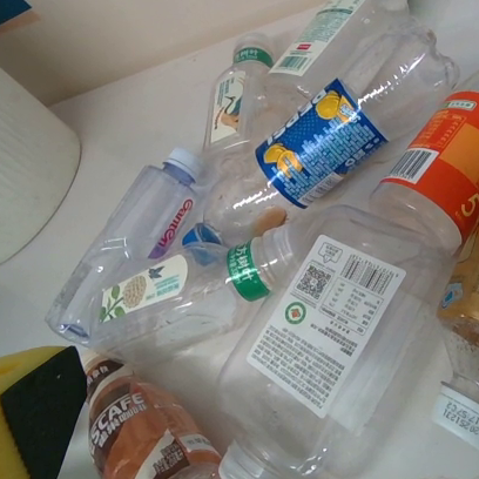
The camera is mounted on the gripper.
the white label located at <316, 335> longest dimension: 8 cm
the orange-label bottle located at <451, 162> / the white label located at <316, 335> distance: 12 cm
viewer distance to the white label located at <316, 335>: 25 cm
